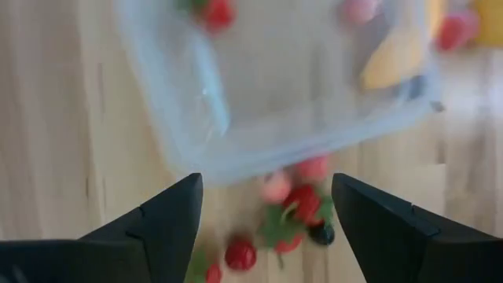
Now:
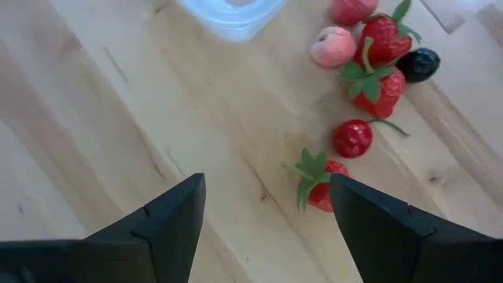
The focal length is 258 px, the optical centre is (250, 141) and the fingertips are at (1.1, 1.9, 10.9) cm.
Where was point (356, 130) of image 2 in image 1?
[246, 252]
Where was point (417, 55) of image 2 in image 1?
[323, 230]
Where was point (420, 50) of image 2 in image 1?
[326, 228]
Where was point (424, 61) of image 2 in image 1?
[325, 236]
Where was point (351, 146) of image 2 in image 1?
[237, 261]
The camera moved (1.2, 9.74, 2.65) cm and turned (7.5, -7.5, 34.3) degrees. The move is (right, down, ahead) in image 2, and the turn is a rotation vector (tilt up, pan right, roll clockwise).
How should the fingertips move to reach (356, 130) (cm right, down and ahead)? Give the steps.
Match in image 1: (246, 252)
Lens distortion: small
With the camera's turn undone = (246, 252) rotated by (-7.5, 7.5, -34.3) degrees = (359, 267)
Parallax in y = 267 - 130 = 137 px
Pixels from centre = 267 - 141 = 126 px
Depth = (focal length · move down - pixels from centre · move ahead) / parallax = (258 · 9.74 - 126 · 2.65) / 137 = (2512.92 - 333.9) / 137 = 2179.02 / 137 = 15.9 cm
Right of the camera = (x - centre x) · depth / focal length = (356 - 250) · 15.9 / 258 = 6.5 cm
Down from the camera = (y - centre y) · depth / focal length = (130 - 141) · 15.9 / 258 = -0.7 cm
From the fingertips = (right, down, depth) - fingertips = (6.5, -0.7, 15.9) - (1.1, 1.9, 10.9) = (5.4, -2.6, 5.0) cm
Between the fingers? no
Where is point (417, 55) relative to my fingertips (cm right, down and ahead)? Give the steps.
Match in image 1: (323, 230)
Lens distortion: small
With the camera's turn undone = (323, 230) rotated by (-7.5, 7.5, -34.3) degrees = (416, 200)
Parallax in y = 200 - 55 = 145 px
Pixels from centre = 200 - 141 = 59 px
Depth = (focal length · move down - pixels from centre · move ahead) / parallax = (258 · 9.74 - 59 · 2.65) / 145 = (2512.92 - 156.35) / 145 = 2356.57 / 145 = 16.3 cm
Right of the camera ≈ 10.8 cm
Down from the camera ≈ -5.5 cm
From the fingertips = (right, down, depth) - fingertips = (10.8, -5.5, 16.3) - (1.1, 1.9, 10.9) = (9.7, -7.4, 5.4) cm
Between the fingers? no
